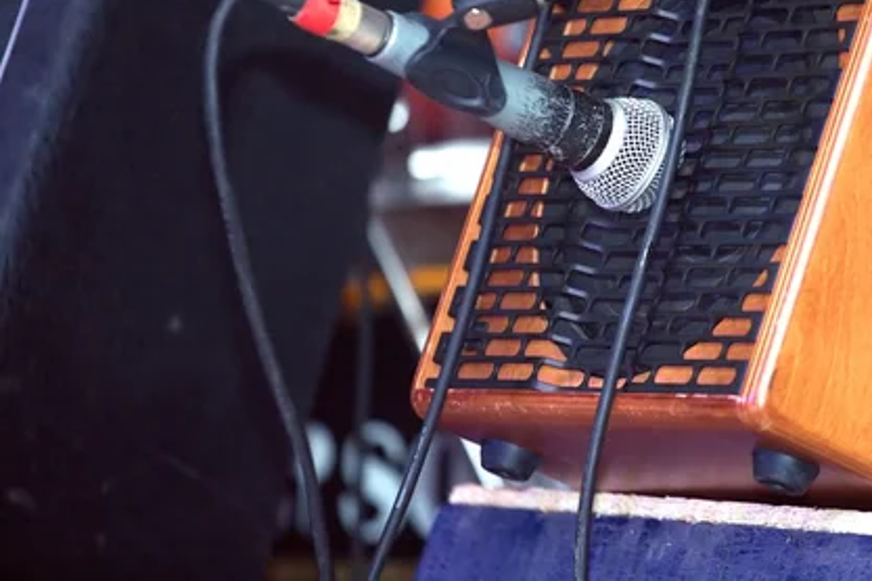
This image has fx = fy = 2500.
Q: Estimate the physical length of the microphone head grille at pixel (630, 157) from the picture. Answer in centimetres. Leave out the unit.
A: 5.0
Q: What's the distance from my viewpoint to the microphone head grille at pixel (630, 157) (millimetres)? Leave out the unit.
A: 1090
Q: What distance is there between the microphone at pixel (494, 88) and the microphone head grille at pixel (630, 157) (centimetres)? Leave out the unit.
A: 7.7
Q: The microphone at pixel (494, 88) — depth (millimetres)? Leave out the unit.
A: 1048
